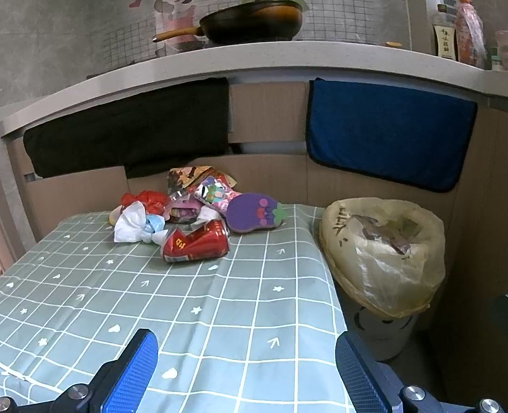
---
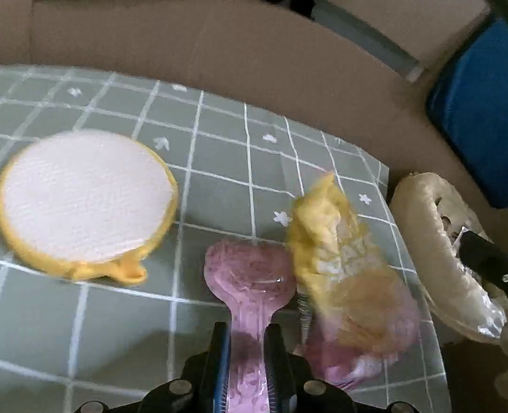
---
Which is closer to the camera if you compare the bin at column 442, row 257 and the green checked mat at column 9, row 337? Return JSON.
{"answer": "green checked mat"}
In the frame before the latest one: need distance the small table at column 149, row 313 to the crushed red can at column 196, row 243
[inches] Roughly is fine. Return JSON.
{"answer_in": 5}
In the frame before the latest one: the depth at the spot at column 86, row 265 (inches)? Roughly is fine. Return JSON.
{"answer_in": 17}
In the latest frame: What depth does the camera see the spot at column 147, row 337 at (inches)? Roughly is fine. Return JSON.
{"answer_in": 5}
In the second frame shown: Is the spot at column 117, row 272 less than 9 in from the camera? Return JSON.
{"answer": true}
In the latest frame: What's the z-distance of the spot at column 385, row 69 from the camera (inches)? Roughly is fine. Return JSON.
{"answer_in": 10}
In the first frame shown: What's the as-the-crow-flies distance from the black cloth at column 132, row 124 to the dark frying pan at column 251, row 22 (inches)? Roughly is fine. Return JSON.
{"answer_in": 17}
